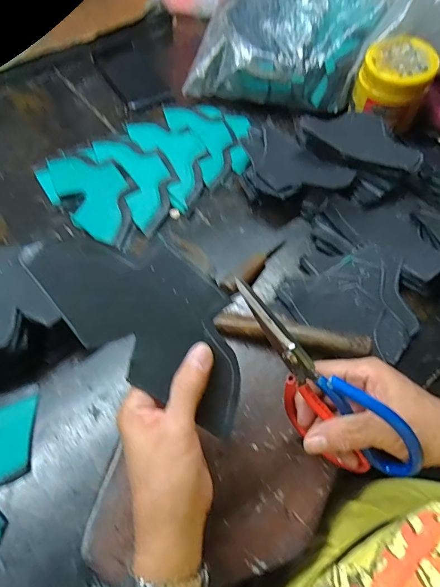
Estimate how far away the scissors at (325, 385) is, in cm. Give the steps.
Opposite edges: (235, 282), (421, 469)
Real span parallel to the image plane ~ 19.5 cm
Span in pixels = sqrt((421 - 235)**2 + (469 - 282)**2) = 264 px
Focal length ~ 400 px
Distance = focal length * real span / span in pixels = 400 * 19.5 / 264 = 29.5 cm
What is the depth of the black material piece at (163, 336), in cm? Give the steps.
Opposite edges: (22, 248), (234, 420)
Real span parallel to the image plane ~ 19.3 cm
Span in pixels = sqrt((234 - 22)**2 + (420 - 248)**2) = 273 px
Distance = focal length * real span / span in pixels = 400 * 19.3 / 273 = 28.3 cm
